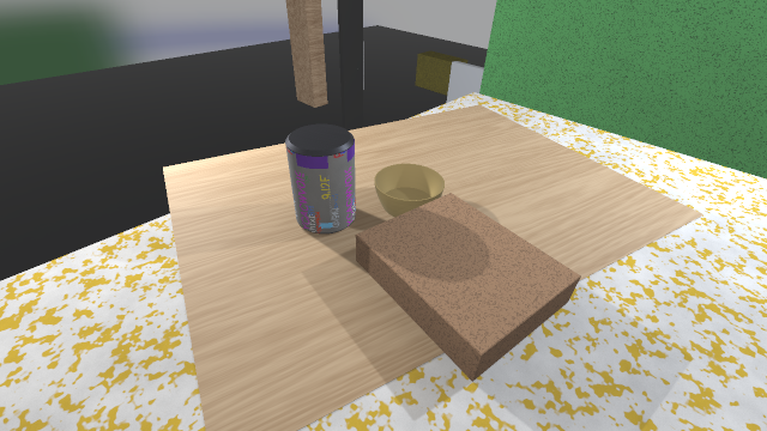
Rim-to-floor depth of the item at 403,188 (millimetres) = 32
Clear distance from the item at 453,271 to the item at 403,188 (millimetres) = 6
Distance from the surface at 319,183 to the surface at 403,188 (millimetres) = 155
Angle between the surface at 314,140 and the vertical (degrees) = 90
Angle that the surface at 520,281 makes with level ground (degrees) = 0
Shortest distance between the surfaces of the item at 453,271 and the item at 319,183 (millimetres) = 50
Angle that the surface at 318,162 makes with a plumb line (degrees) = 1
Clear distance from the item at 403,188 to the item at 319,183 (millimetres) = 27
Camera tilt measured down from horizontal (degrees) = 37
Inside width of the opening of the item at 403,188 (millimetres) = 87
